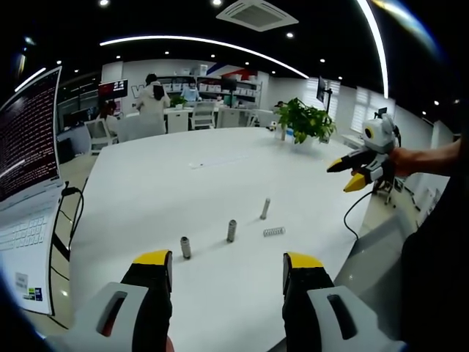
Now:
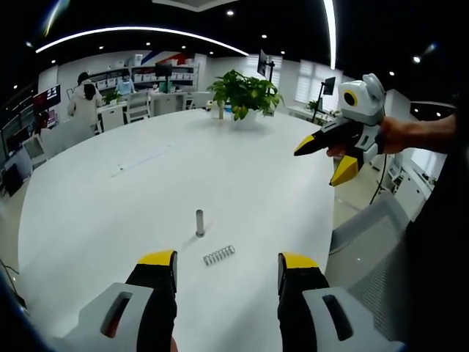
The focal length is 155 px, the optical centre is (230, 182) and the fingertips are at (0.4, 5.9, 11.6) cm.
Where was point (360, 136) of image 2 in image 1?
[372, 160]
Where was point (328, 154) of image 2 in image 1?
[352, 174]
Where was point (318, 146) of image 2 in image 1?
[344, 166]
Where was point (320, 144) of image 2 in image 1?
[346, 165]
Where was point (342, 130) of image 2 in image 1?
[364, 156]
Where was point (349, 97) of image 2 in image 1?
[368, 132]
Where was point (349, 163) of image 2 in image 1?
[358, 177]
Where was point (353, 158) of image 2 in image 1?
[361, 175]
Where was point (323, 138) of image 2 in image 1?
[349, 161]
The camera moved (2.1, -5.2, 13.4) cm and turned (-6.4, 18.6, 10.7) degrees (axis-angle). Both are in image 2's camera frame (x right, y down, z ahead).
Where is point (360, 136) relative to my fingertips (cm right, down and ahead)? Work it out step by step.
Match in image 1: (372, 160)
Lens distortion: too large to triangulate
Depth by eye: about 16.6 cm
Right of the camera: about 19.6 cm
Down from the camera: about -7.1 cm
Offset = (right, down, depth) - fingertips = (19.6, -7.1, 16.6) - (0.4, 5.9, 11.6) = (19.2, -13.0, 5.0) cm
Is that point where the fingertips would close? no
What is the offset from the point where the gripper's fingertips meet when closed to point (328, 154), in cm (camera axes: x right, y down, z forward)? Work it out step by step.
Match in image 1: (352, 174)
Lens distortion: too large to triangulate
Depth by eye: about 24.7 cm
Right of the camera: about 18.5 cm
Down from the camera: about -5.4 cm
Offset = (right, down, depth) - fingertips = (18.5, -5.4, 24.7) - (0.4, 5.9, 11.6) = (18.1, -11.3, 13.1) cm
Is that point where the fingertips would close? no
